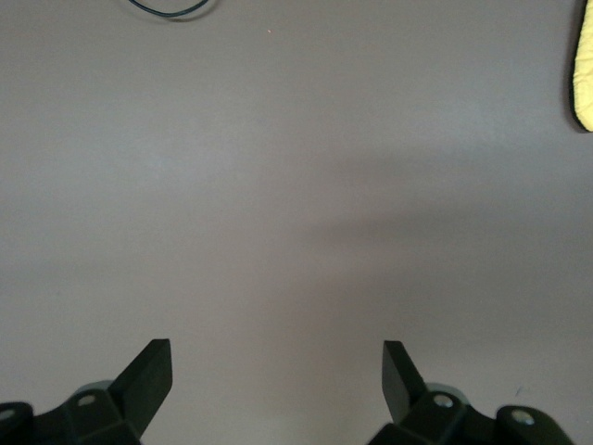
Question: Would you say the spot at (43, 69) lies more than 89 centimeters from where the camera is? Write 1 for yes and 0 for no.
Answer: 0

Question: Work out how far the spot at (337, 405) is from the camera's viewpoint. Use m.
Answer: It's about 0.585 meters away.

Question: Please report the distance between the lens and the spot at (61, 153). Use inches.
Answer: 19.6 inches from the camera.

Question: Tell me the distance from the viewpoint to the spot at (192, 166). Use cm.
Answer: Close to 50.7 centimeters.

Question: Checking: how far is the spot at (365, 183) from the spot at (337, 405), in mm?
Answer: 363 millimeters

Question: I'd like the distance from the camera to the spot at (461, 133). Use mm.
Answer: Approximately 513 millimeters.

